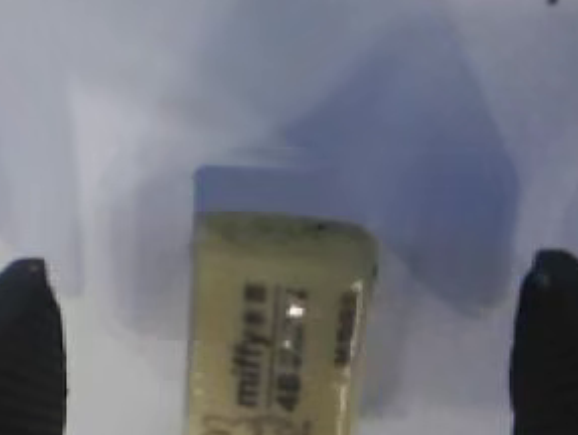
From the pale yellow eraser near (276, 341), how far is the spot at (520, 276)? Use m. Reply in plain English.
Around 0.032 m.
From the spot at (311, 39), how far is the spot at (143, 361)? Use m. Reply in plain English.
Around 0.053 m.
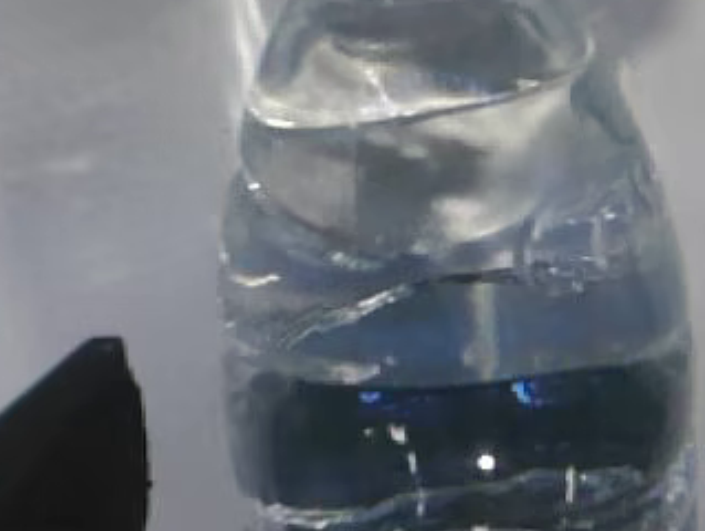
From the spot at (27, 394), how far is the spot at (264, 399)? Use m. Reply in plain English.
Around 0.031 m.
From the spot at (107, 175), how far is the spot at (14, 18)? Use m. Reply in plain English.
Around 0.026 m.
